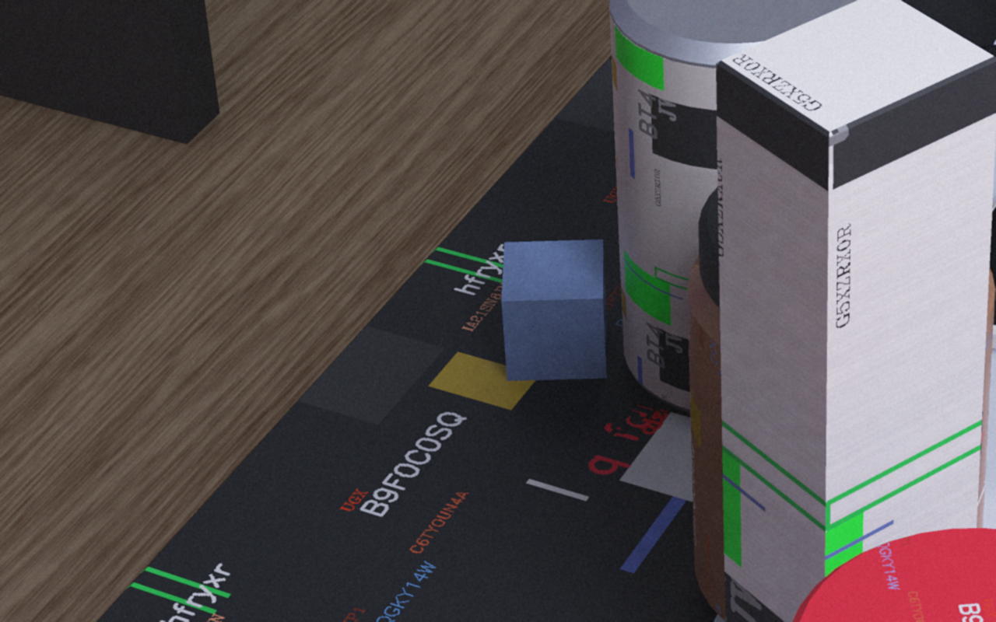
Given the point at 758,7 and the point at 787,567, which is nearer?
the point at 787,567

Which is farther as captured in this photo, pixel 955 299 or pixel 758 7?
pixel 758 7

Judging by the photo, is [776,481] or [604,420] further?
[604,420]

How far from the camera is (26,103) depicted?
256.3 cm

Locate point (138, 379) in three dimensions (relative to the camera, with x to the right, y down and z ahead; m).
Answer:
(-0.267, 0.051, 2.246)

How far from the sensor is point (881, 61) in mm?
599

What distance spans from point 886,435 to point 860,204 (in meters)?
0.064

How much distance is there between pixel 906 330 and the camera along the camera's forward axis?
2.042 ft

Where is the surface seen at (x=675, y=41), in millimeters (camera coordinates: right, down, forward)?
(45, -68, 762)

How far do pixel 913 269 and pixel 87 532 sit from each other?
5.081 ft

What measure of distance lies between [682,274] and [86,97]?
1770mm

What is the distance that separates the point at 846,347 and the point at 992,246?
27.2 centimetres

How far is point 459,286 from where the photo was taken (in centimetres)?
88.9

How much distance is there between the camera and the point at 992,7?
997 mm

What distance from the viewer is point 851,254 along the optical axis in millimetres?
600

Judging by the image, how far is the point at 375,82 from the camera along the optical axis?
255.9cm

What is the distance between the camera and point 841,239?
596 millimetres
